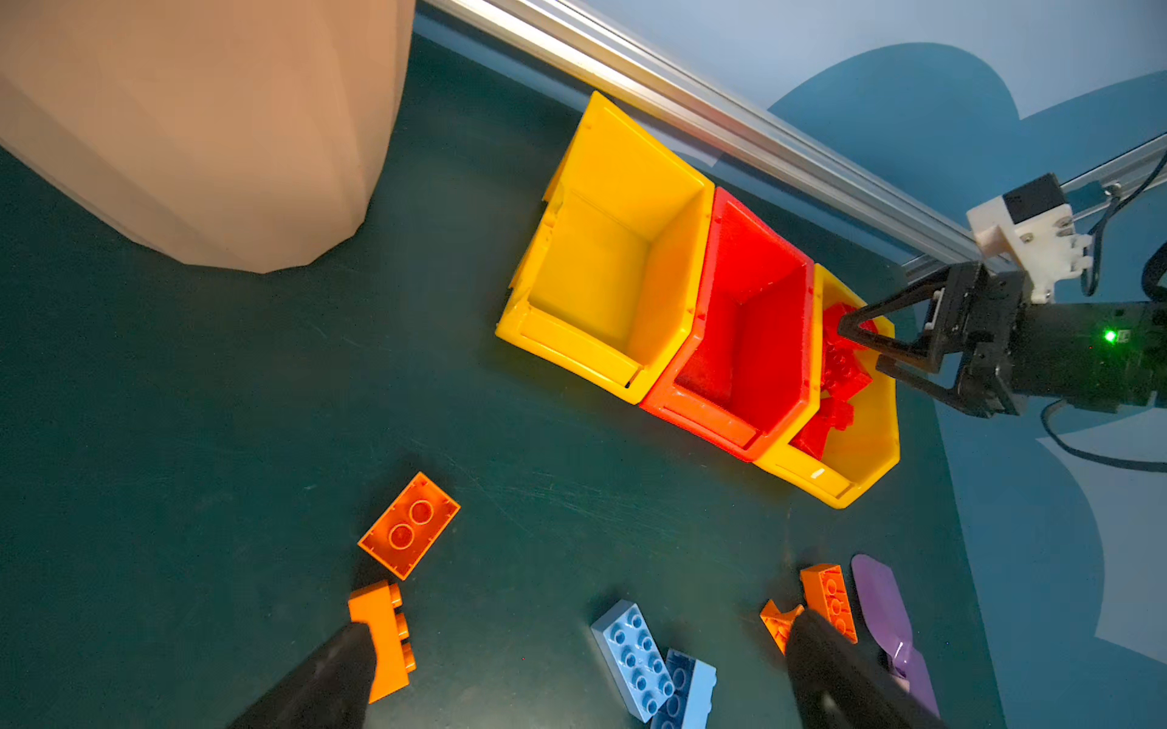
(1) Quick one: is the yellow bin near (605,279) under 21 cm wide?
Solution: Yep.
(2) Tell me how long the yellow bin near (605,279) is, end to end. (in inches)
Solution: 7
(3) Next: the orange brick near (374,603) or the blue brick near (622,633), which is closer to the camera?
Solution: orange brick
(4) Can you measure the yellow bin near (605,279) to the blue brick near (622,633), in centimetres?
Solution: 26
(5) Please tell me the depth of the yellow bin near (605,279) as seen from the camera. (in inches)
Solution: 14
